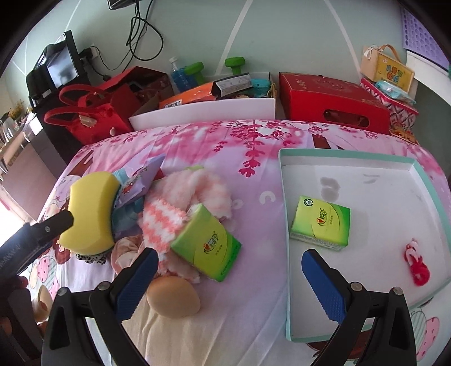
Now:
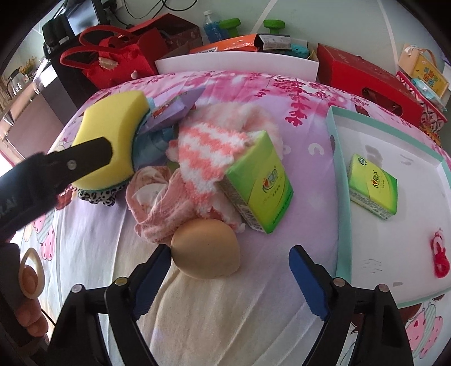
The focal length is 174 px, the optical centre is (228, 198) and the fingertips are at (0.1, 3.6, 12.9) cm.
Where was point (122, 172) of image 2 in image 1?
[105, 244]
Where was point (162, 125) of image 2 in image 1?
[131, 201]
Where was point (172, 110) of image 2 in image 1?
[135, 190]
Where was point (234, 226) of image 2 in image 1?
[189, 279]
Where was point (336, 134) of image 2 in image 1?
[281, 182]
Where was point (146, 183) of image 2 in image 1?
[124, 251]
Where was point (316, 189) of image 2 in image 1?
[265, 237]
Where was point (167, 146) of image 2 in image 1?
[137, 217]
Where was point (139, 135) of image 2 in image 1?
[115, 209]
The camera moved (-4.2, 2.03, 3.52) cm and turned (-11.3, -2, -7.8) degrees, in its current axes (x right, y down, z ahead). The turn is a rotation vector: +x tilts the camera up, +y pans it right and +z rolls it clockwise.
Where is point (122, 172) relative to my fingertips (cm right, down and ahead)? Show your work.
Match in image 1: (105, 244)
Lens distortion: too large to triangulate
Estimated depth ≈ 10.9 cm
Right of the camera ≈ -7.7 cm
Down from the camera ≈ -1.9 cm
Offset = (right, down, depth) − fingertips = (-7.7, -1.9, 10.9) − (0.1, 3.6, 12.9) = (-7.8, -5.5, -2.0) cm
Between the fingers? no
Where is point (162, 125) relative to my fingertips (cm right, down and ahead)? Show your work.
Match in image 1: (131, 201)
Lens distortion: too large to triangulate
Estimated depth ≈ 13.9 cm
Right of the camera ≈ -6.0 cm
Down from the camera ≈ -6.7 cm
Offset = (right, down, depth) − fingertips = (-6.0, -6.7, 13.9) − (0.1, 3.6, 12.9) = (-6.1, -10.3, 1.0) cm
Between the fingers? no
